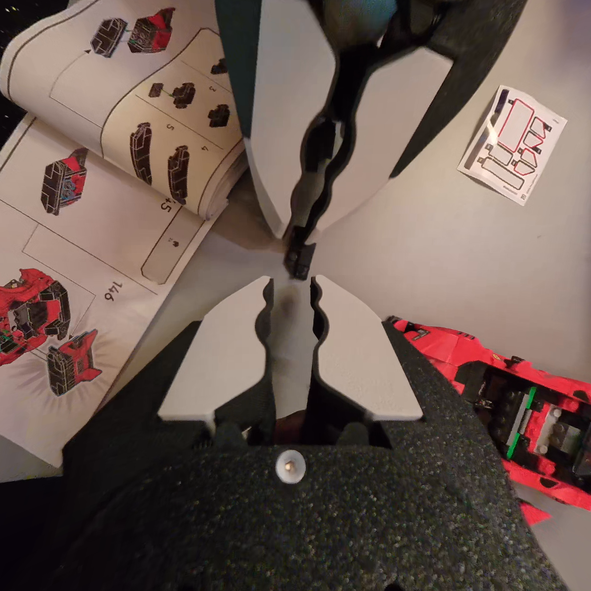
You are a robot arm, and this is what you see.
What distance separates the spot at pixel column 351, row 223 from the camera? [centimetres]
16.3 cm.
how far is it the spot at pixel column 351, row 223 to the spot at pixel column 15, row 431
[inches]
Just about 9.7 in.
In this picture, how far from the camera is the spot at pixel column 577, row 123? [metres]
Maybe 0.169 m.
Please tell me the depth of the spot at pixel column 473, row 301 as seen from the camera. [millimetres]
Maybe 167 mm.
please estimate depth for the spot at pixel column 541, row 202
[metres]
I'd say 0.169 m.
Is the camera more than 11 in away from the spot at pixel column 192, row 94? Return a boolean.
False
